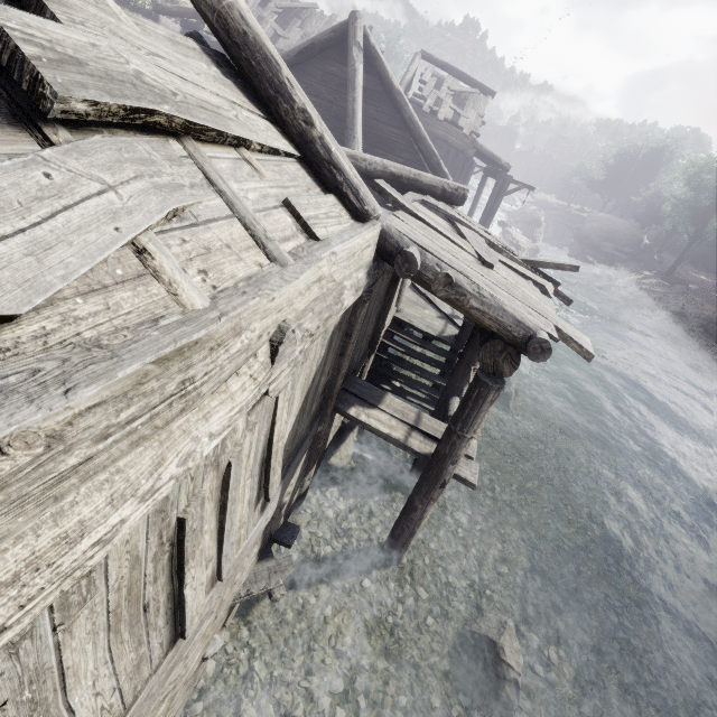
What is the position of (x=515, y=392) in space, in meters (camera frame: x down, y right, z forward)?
(1.27, 5.85, 13.31)

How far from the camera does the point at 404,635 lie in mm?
6082

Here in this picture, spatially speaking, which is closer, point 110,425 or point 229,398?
point 110,425

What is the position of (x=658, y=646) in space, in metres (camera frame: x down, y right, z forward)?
(5.91, 6.14, 7.34)

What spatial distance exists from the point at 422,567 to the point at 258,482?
5.14 metres

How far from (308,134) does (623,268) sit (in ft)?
148

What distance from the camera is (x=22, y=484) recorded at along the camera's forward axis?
1.08m

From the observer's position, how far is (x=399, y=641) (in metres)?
5.99

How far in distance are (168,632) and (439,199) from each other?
26.8 ft

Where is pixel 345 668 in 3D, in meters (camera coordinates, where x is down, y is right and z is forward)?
(4.71, -0.20, 5.45)

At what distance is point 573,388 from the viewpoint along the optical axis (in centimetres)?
1546

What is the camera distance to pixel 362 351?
698 cm

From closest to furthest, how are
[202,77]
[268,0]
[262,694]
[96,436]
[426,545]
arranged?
[96,436], [202,77], [262,694], [426,545], [268,0]

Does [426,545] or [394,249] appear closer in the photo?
[394,249]

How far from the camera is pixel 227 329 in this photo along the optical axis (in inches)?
73.5

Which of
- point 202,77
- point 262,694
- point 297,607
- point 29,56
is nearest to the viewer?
point 29,56

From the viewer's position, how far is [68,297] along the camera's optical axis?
140cm

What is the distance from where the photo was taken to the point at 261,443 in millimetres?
3213

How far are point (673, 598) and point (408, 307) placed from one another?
947cm

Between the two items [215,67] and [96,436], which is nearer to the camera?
[96,436]

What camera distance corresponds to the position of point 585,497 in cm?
1022

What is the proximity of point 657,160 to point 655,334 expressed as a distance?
3957 cm

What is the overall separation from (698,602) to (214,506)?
11699 millimetres
